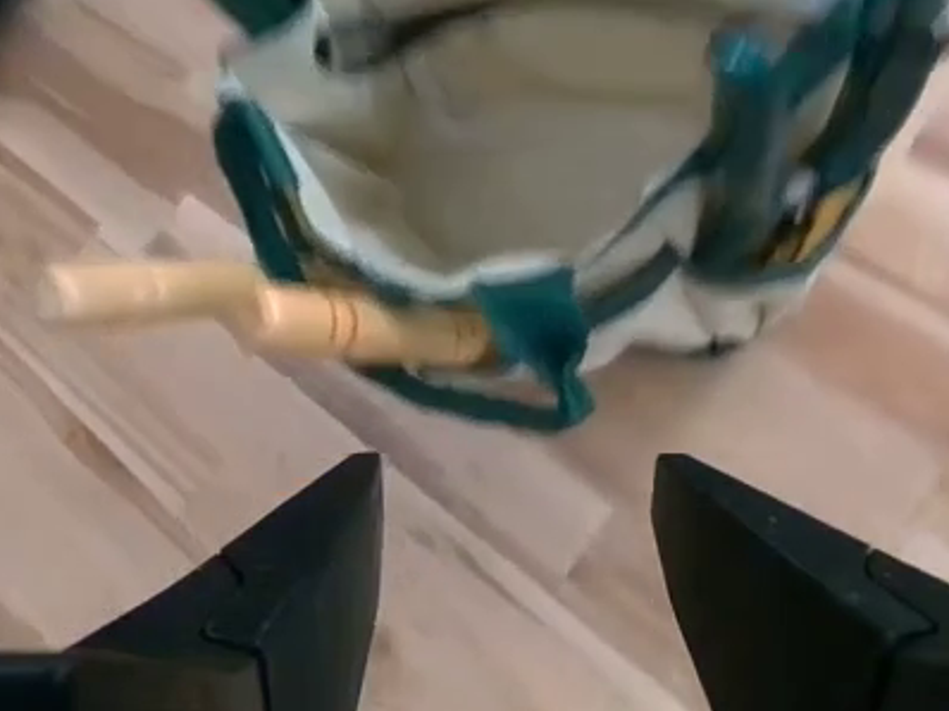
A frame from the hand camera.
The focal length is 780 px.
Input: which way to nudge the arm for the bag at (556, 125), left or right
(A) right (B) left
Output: A
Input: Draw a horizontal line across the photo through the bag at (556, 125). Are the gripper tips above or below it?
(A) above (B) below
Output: B
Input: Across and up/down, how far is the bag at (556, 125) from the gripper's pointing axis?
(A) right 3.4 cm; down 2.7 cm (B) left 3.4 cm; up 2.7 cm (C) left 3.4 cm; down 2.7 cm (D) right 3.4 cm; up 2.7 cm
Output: D
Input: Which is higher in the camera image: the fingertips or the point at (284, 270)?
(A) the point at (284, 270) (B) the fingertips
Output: A
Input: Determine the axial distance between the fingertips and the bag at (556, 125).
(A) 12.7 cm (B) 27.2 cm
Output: B
